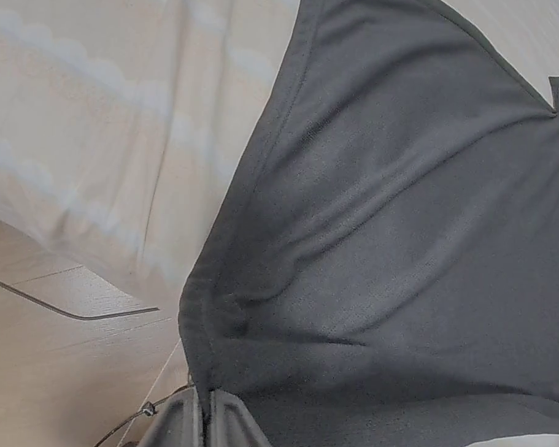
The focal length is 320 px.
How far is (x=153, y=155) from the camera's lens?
16.8 cm

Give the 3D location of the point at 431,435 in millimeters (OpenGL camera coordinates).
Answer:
(117, -148, -199)

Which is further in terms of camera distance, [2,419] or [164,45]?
[2,419]

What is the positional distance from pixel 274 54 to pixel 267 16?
0.119 feet

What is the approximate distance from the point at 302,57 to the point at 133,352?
1.856 ft

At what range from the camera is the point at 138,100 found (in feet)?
0.54

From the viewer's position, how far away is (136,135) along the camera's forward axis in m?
0.16

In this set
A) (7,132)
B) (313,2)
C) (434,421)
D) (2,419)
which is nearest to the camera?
(7,132)

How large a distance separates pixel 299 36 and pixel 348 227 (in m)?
0.14

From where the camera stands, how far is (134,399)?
1.723ft

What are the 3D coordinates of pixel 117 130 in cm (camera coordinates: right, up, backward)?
(-9.2, 5.5, -16.5)

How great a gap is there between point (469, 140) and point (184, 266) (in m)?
0.27

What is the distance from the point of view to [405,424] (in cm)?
19.3

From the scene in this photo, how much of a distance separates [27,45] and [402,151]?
26.7 cm

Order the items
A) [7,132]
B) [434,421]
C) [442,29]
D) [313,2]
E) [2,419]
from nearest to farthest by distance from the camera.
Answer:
[7,132] → [434,421] → [313,2] → [442,29] → [2,419]

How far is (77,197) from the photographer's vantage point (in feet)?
0.52

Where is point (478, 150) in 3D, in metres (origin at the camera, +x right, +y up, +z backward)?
(0.187, 0.067, -0.281)

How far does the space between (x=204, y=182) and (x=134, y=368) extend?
517 mm

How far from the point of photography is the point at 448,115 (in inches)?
10.43

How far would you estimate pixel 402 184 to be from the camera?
230mm

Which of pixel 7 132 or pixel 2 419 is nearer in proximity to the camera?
pixel 7 132

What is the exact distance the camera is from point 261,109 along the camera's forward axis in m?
0.20
